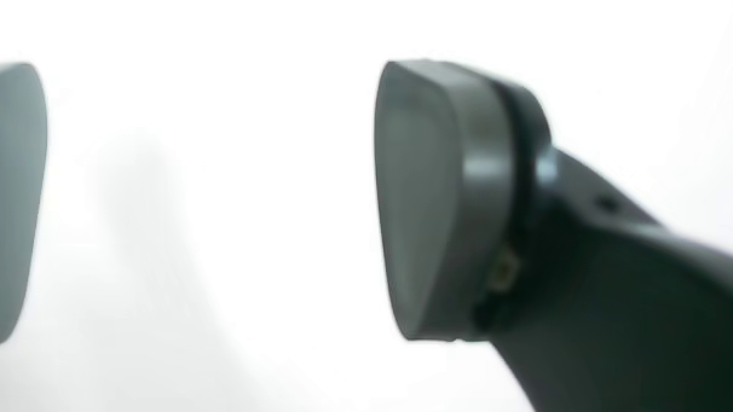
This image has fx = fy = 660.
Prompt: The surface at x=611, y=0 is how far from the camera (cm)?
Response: 25.0 cm.

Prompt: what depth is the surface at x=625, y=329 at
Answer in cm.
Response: 7.6 cm.

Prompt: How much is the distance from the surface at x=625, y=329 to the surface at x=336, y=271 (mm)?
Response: 140 mm.

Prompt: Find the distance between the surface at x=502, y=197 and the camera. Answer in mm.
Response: 81 mm.

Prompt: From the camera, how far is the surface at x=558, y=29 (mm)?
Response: 246 mm.

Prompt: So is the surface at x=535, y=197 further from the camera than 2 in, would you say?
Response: Yes.

